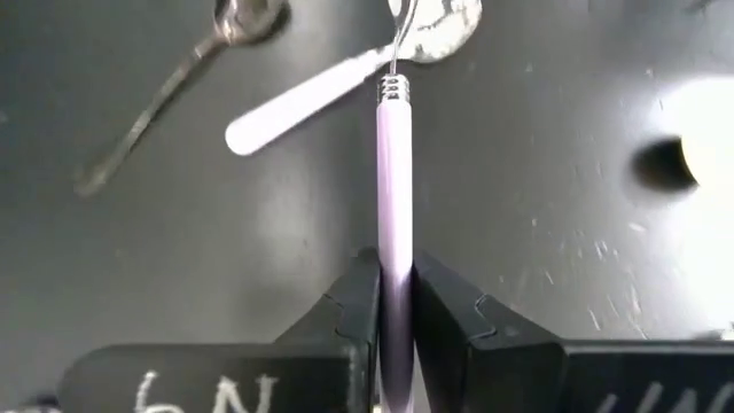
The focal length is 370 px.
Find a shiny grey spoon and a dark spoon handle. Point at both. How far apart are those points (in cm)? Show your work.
Shiny grey spoon: pixel (246, 17), depth ≈ 20.4 cm
Dark spoon handle: pixel (95, 176), depth ≈ 20.4 cm
Offset in the image plane ≈ 12.1 cm
Depth offset = 20.4 - 20.4 = 0.0 cm
Total distance = sqrt(offset in the image plane^2 + depth offset^2) = sqrt(12.1^2 + 0.0^2) = 12.1 cm
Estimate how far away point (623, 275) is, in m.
0.21
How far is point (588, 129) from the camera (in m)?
0.23
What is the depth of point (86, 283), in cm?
19.7
